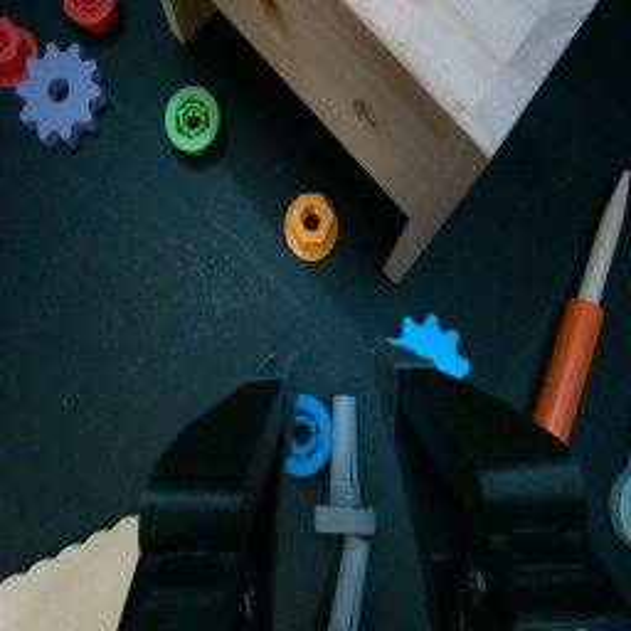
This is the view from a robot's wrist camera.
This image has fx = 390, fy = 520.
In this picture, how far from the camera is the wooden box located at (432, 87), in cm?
approx. 12.8 centimeters
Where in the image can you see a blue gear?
(304, 435)
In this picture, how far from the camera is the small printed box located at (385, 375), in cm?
I don't see a small printed box.
